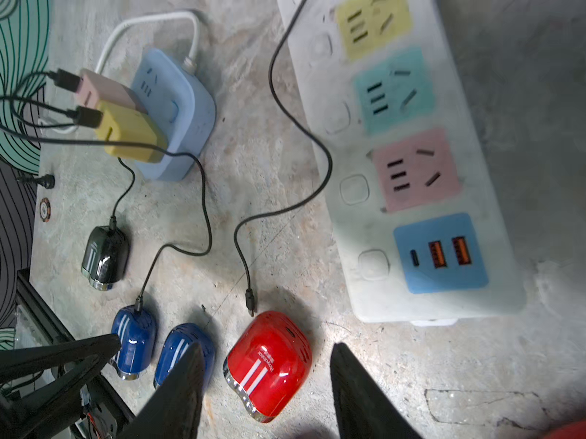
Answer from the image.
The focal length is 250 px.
Which is farther away in this picture, the red shaver seen at (268,364) or the blue shaver seen at (133,346)?
a. the red shaver
b. the blue shaver
b. the blue shaver

What's the minimum gripper opening that fits around the black shaver seen at (104,257)?
a. 0.226 metres
b. 0.107 metres
c. 0.478 metres
d. 0.050 metres
d. 0.050 metres

So how far away from us is the white power strip in this picture?
a. 0.087 metres
b. 0.132 metres
c. 0.057 metres
b. 0.132 metres

Which of these is closer to the viewer: the black shaver seen at (104,257) or the blue cube socket?
a. the blue cube socket
b. the black shaver
a. the blue cube socket

